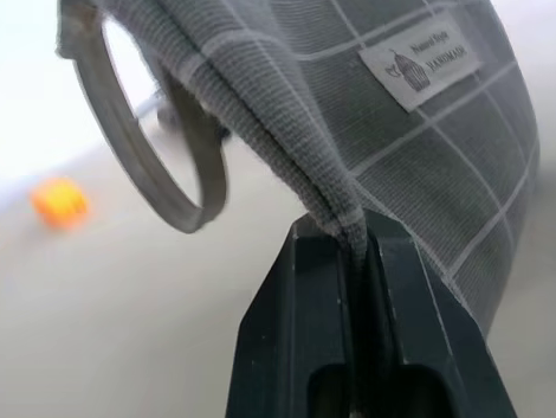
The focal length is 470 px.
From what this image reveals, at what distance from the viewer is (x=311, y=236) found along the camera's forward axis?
0.239ft

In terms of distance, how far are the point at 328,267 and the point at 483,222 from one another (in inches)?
3.42

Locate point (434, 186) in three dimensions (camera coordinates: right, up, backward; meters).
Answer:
(0.043, 0.006, -0.127)

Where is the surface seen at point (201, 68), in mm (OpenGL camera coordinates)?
(-11, 21, -69)

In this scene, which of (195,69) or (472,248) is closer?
(195,69)

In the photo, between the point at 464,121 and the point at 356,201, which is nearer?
the point at 356,201

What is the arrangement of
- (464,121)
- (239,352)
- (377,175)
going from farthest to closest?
(464,121) → (377,175) → (239,352)

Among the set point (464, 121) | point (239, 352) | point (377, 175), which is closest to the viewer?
point (239, 352)

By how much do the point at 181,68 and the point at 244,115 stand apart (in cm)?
1.2

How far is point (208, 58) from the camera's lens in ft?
0.224

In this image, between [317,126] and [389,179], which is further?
[389,179]

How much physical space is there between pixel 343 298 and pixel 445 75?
0.114m

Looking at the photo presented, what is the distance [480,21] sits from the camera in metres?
0.184

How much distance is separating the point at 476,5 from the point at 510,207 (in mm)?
93

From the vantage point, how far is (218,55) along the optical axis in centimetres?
6.8

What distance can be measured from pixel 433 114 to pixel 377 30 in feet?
0.102

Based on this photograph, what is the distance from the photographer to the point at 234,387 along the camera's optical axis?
60mm

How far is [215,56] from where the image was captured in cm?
6.8

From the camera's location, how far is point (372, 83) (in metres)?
0.130

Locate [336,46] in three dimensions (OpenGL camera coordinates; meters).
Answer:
(0.016, 0.045, -0.127)

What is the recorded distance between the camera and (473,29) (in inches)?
6.96

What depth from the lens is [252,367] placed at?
6.2 cm

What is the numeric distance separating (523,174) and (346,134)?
9.4 cm
